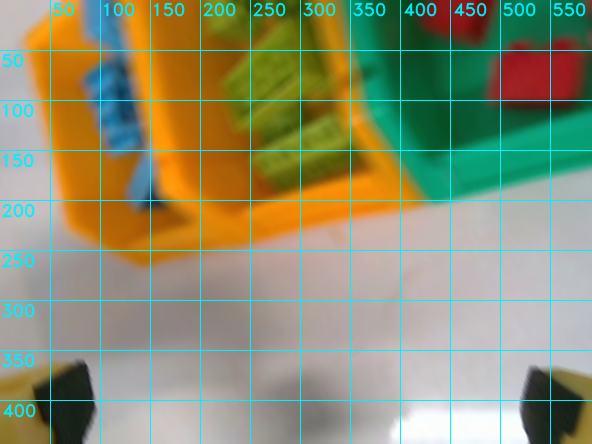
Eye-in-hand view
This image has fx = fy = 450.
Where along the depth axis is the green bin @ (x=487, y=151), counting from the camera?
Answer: 18.2 centimeters from the camera.
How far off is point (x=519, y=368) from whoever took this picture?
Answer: About 23.0 centimeters from the camera.
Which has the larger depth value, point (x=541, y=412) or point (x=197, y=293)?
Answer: Point (x=197, y=293) lies farther out.
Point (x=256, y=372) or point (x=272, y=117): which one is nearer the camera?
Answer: That's point (x=272, y=117).
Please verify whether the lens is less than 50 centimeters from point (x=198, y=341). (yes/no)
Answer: Yes
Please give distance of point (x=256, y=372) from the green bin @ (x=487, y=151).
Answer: My estimate is 23.8 centimeters.
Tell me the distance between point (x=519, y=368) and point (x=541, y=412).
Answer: Just about 16.4 centimeters.
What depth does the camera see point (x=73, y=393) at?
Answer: About 8.8 centimeters from the camera.
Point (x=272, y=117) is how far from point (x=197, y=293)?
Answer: Roughly 16.9 centimeters in a straight line.
